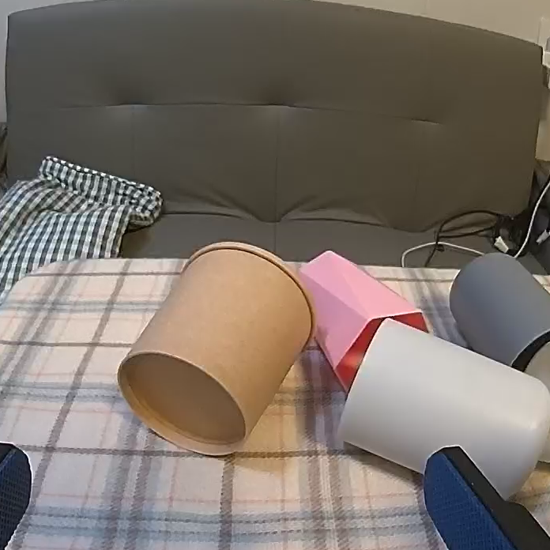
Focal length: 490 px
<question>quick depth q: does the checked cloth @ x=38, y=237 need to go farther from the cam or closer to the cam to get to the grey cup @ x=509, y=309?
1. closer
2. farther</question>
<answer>1</answer>
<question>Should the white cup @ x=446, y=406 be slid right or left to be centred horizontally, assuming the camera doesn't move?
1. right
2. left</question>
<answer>2</answer>
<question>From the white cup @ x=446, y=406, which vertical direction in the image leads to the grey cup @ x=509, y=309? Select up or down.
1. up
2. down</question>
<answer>1</answer>
